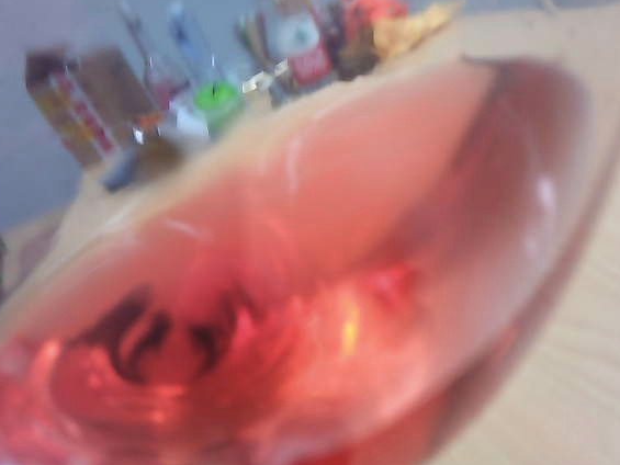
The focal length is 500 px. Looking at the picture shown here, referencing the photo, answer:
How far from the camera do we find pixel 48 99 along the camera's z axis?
105.7cm

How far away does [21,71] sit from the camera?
103.4 cm

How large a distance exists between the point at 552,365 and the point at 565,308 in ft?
0.150

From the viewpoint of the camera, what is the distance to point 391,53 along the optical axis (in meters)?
1.102

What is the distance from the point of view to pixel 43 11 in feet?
3.398

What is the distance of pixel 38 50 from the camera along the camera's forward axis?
1.040 meters

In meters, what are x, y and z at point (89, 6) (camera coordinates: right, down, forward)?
(-0.474, -0.487, 1.070)

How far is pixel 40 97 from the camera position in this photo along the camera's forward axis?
1050mm

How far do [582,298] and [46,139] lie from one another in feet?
3.532

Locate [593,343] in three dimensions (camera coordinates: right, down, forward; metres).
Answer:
(0.155, 0.061, 0.276)

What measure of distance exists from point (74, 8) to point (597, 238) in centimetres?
110.8

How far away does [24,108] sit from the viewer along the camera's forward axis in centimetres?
104.4

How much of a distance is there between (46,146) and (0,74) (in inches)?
6.51

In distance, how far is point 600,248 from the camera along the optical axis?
33.6cm

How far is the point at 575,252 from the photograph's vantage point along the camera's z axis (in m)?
0.344

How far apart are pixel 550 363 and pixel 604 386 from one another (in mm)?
30

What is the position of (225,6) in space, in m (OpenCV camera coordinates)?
(-0.197, -0.527, 1.162)

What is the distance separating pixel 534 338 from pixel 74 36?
3.631 feet
